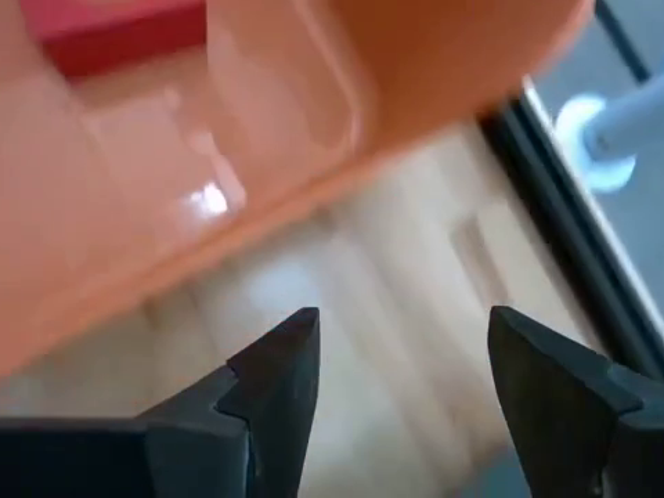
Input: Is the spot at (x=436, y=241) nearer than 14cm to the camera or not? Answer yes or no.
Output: No
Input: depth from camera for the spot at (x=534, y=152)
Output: I'd say 21.8cm.
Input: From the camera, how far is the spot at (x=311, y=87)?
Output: Looks like 20.6cm.
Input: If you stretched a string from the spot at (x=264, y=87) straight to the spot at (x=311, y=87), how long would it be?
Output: ~2.1cm
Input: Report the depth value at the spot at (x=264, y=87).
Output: Maybe 20.1cm.
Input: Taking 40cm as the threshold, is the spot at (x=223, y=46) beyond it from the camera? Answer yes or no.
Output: No
